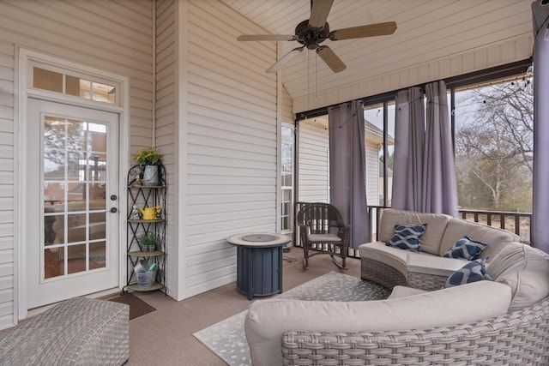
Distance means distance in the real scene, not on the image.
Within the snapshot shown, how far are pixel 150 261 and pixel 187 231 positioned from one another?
752mm

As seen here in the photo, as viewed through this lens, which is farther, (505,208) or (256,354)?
(505,208)

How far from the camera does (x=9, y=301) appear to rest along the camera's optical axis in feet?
8.17

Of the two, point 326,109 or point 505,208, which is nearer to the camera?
point 505,208

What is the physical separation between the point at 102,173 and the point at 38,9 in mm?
1683

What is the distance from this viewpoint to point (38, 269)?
271 cm

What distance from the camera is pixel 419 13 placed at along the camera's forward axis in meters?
3.57

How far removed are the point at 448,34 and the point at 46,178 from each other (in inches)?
199

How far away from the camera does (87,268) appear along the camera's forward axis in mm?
3057

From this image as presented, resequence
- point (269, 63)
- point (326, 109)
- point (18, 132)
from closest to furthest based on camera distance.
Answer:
point (18, 132), point (269, 63), point (326, 109)

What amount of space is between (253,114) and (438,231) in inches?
113

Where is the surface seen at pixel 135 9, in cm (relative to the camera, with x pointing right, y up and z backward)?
(-167, 209, -329)

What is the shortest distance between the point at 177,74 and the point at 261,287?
8.46 feet

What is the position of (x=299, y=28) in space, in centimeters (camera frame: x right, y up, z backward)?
(23, 138, -244)

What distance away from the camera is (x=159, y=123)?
3.38 meters

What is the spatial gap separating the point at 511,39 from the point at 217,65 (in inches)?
141

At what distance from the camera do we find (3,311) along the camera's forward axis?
2465 millimetres

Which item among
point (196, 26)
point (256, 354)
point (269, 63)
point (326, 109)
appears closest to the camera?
point (256, 354)

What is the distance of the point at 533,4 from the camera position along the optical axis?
1.75 m

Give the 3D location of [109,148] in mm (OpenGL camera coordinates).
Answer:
(-1941, 403, -3215)

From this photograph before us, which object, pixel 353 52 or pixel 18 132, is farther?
pixel 353 52

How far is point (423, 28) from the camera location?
3680mm

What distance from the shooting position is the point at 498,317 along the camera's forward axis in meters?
1.11
